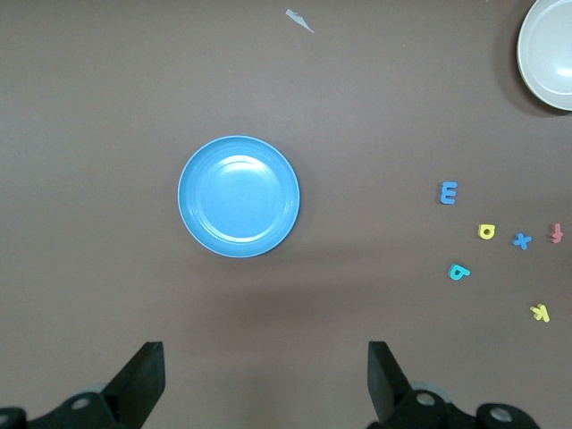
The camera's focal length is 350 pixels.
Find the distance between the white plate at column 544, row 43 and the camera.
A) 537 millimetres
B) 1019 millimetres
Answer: A
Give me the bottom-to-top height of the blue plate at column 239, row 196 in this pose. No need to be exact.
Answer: 18 millimetres.
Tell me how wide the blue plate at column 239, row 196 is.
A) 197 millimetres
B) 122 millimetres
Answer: A
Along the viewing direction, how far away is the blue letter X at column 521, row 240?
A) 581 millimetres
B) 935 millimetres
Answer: A
